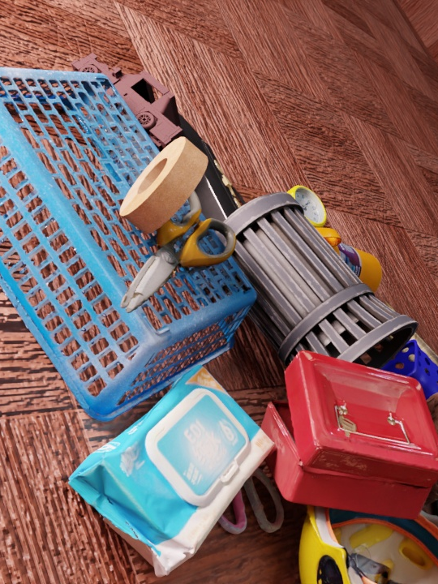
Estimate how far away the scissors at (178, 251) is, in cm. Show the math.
Edge pixels: (215, 218), (128, 312)
True span across the line of sight ≈ 12.3 cm
Span in the image = √((215 - 128)² + (312 - 218)²) = 128 px
Focal length ≈ 740 px
Distance from the camera = focal length × true span / span in the image = 740 × 12.3 / 128 = 71.1 cm
